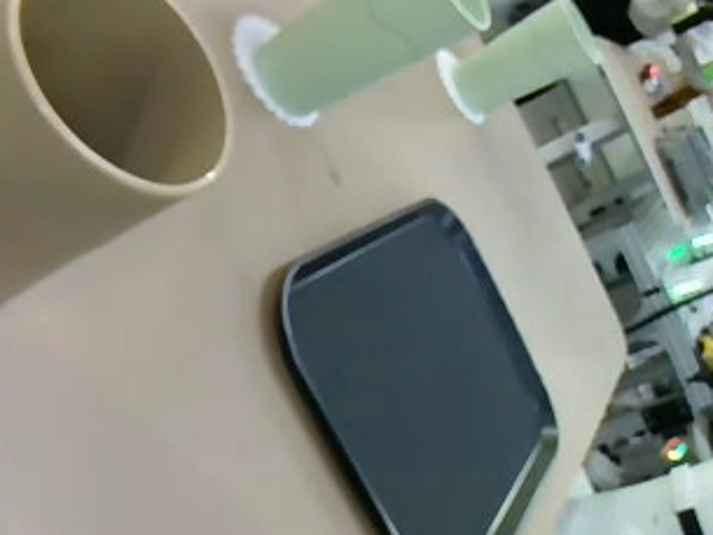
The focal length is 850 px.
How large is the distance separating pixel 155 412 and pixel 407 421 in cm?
23.4

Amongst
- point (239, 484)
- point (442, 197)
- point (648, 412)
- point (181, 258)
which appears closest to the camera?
point (239, 484)

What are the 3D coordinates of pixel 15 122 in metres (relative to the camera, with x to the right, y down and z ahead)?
(-0.090, -0.040, 0.212)

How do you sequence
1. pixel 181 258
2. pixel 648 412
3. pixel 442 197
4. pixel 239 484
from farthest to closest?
pixel 648 412 → pixel 442 197 → pixel 181 258 → pixel 239 484

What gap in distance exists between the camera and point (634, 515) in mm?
1009

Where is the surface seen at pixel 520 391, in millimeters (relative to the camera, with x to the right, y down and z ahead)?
(152, 114, 776)

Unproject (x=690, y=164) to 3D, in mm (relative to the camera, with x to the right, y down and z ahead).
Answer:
(988, -326, 2408)

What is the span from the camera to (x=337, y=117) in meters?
0.705

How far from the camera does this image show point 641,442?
284.2 centimetres

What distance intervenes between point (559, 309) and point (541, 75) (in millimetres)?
271

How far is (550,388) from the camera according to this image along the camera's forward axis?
84.6cm

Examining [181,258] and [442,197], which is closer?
[181,258]

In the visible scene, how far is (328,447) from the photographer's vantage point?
512 millimetres

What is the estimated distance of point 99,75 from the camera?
0.288 m

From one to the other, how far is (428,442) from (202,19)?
348 millimetres

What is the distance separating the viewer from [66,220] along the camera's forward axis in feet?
0.780

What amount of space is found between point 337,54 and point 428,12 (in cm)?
7.6

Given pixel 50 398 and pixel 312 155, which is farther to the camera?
pixel 312 155

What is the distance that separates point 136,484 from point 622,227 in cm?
233.9

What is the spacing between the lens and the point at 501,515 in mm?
645

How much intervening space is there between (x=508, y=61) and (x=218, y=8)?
16.45 inches

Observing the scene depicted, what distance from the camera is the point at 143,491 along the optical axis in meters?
0.385

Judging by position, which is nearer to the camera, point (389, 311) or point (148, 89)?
point (148, 89)
